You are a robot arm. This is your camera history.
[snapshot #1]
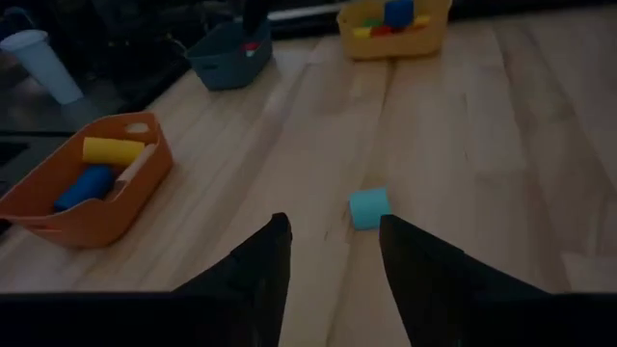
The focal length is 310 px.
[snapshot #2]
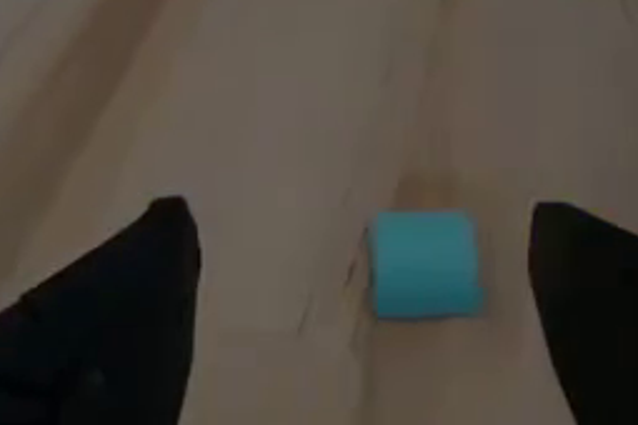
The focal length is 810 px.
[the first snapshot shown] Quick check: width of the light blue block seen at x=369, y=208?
3.0 centimetres.
